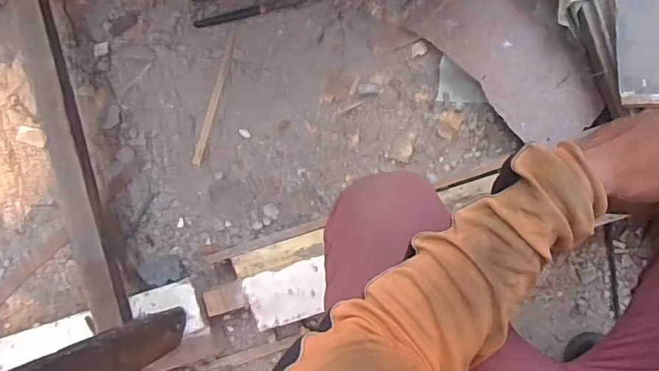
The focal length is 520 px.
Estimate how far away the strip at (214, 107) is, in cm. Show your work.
Edge pixels: (235, 33), (195, 166)
Real span ~ 22.5 cm
Apparent span = sqrt((235 - 195)**2 + (166 - 33)**2) = 139 px
Depth = focal length * real span / apparent span = 520 * 22.5 / 139 = 84.2 cm
